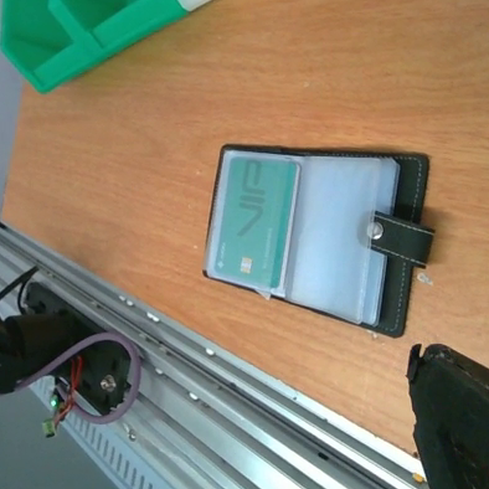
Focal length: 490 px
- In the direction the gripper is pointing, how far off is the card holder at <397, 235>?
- roughly 0.156 m
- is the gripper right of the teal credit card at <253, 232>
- nope
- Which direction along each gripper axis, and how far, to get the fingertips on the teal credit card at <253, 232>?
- right 0.049 m, then down 0.099 m, then forward 0.227 m
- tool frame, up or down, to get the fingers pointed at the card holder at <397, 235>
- down
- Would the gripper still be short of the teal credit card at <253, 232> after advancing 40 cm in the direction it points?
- nope
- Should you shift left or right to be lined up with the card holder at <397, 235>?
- right
